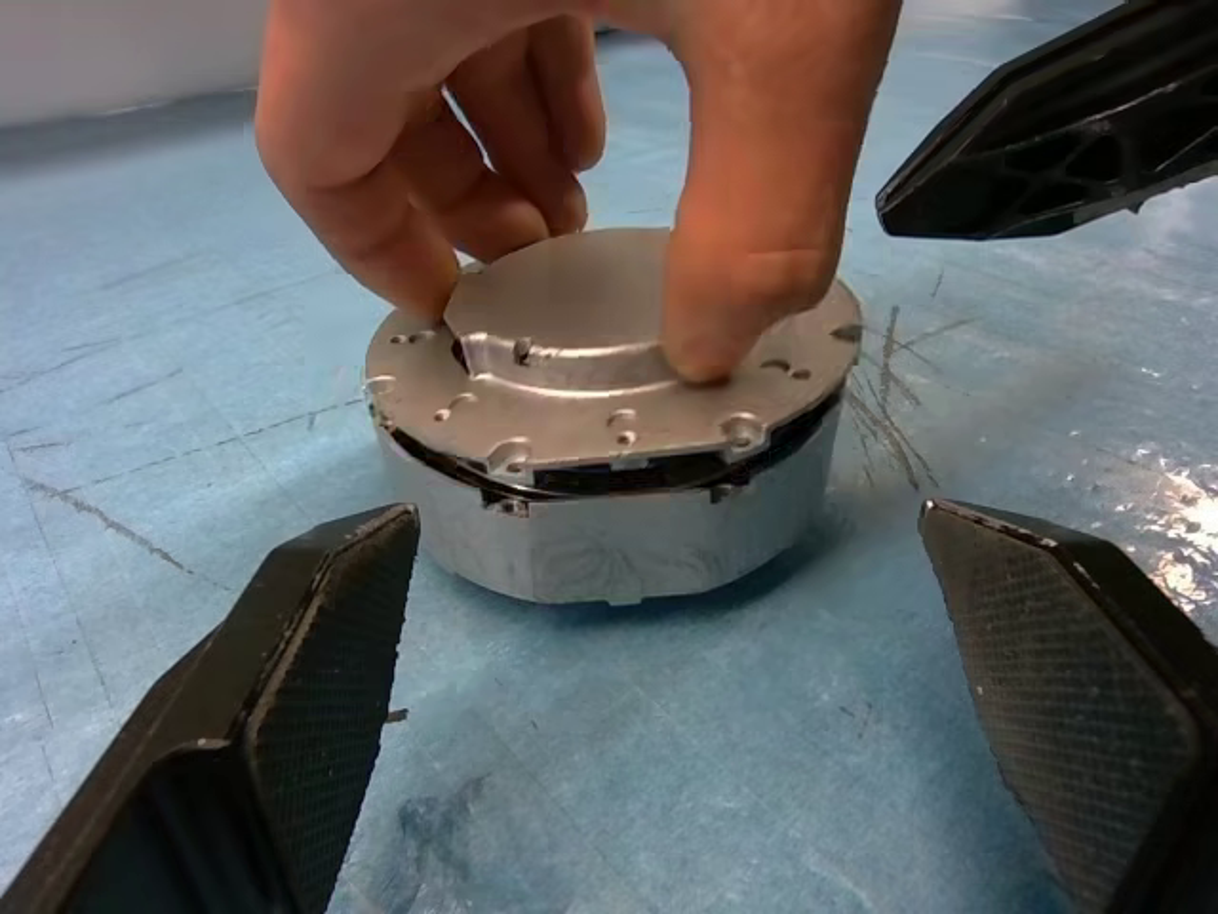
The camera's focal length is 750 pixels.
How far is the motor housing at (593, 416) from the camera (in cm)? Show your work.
Actual size ~ 8.1 cm
Edge pixels: (372, 416), (840, 416)
Size in pixels = 840 - 372 = 468 px
Distance from the camera = focal length * actual size / size in pixels = 750 * 8.1 / 468 = 13.0 cm
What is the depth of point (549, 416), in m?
0.12
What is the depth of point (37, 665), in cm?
13.6
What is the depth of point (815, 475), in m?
0.13
